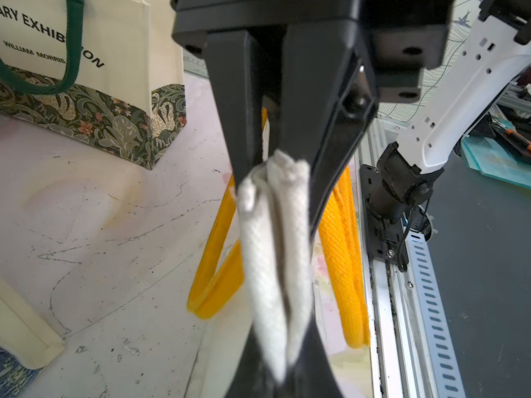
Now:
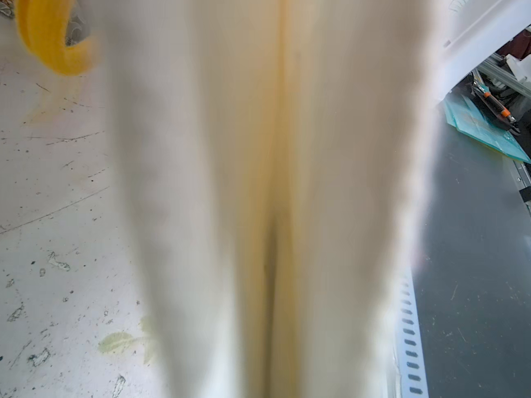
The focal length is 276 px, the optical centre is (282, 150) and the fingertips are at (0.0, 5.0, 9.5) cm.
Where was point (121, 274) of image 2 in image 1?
[178, 355]
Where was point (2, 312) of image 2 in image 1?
[92, 396]
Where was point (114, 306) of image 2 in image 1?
[175, 385]
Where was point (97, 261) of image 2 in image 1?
[160, 345]
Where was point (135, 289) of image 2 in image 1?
[189, 368]
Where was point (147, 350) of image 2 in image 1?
out of view
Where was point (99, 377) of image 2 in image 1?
out of view
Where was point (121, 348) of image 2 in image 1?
out of view
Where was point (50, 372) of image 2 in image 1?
out of view
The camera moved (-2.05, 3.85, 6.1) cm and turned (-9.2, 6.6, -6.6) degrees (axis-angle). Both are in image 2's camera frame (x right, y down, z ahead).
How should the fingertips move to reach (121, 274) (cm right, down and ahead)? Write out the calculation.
Same point in image 1: (178, 355)
Lens distortion: small, but non-square pixels can throw off triangulation
Depth: about 26.2 cm
Right of the camera: about -15.3 cm
Down from the camera: about 11.0 cm
From the fingertips = (right, down, depth) - fingertips = (-15.3, 11.0, 26.2) - (0.0, 5.0, 9.5) = (-15.3, 6.0, 16.7) cm
Between the fingers? no
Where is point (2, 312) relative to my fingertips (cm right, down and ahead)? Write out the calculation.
Same point in image 1: (92, 396)
Lens distortion: small
With the camera's turn undone = (92, 396) rotated by (9.2, -6.6, 6.6) degrees = (43, 320)
Disparity in x = 43 - 2 = 41 px
Pixels from centre = 43 - 282 = -239 px
Depth = (focal length * move right - pixels from centre * move ahead) / disparity = (276 * (-2.05) - (-239) * 6.1) / 41 = (-565.8 - (-1457.9)) / 41 = 892.1 / 41 = 21.8 cm
Right of the camera: about -22.2 cm
Down from the camera: about 12.1 cm
From the fingertips = (right, down, depth) - fingertips = (-22.2, 12.1, 21.8) - (0.0, 5.0, 9.5) = (-22.2, 7.1, 12.3) cm
Between the fingers? no
